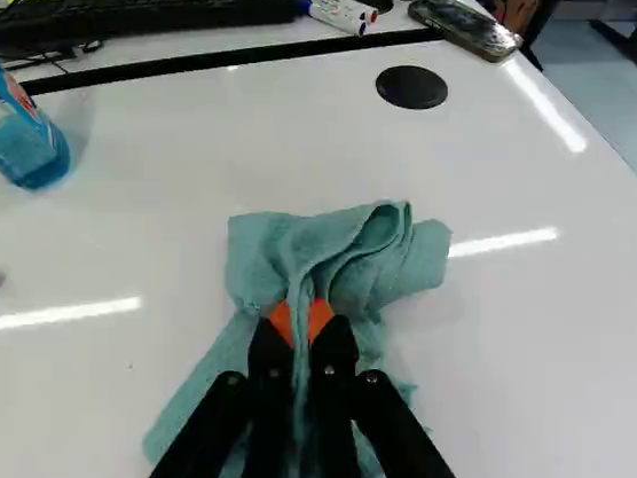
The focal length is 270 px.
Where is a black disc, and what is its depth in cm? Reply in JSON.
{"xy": [411, 88], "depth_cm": 34.4}
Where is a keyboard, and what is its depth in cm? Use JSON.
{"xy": [141, 12], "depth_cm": 37.8}
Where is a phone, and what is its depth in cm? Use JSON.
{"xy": [466, 25], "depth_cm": 38.7}
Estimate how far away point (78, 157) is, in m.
0.297
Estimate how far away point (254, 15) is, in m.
0.398
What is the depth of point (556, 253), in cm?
24.1
